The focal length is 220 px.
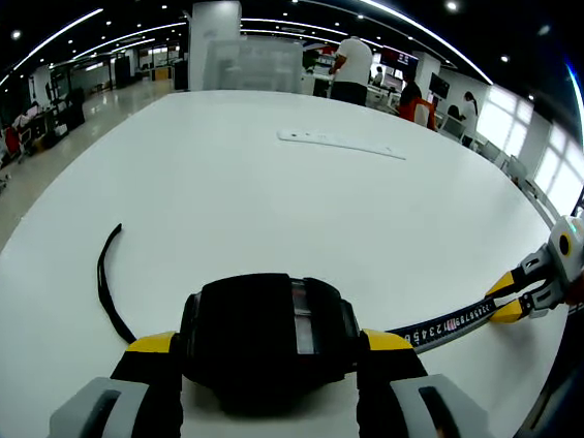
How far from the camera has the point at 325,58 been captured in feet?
12.510

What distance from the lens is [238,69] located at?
0.834m

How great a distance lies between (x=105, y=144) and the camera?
331 millimetres

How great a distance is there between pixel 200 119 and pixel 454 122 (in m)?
4.257

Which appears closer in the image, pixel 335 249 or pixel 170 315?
pixel 170 315

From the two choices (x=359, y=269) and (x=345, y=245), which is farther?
(x=345, y=245)

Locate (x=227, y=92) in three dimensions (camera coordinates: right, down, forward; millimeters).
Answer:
(-246, -506, 738)

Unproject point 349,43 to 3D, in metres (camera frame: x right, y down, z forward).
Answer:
(0.895, -2.585, 2.381)

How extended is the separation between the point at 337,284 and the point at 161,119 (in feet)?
1.821

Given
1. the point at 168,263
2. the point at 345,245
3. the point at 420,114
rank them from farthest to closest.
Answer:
the point at 420,114
the point at 345,245
the point at 168,263

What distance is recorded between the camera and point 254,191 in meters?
0.258

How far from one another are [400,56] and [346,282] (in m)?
5.178

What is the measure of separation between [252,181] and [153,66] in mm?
6379

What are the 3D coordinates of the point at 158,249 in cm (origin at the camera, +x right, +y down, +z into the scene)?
(-12.3, 2.8, 17.5)

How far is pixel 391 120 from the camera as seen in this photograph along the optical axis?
0.778 m

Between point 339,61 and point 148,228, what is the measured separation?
11.607 ft

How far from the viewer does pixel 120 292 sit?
0.438ft

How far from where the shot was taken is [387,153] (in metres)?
0.440

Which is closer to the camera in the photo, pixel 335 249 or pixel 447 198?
pixel 335 249

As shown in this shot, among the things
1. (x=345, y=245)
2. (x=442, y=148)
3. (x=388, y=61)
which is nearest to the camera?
(x=345, y=245)

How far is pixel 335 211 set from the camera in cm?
25.3

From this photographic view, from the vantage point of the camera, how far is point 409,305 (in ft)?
0.556

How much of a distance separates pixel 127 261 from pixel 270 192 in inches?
6.95
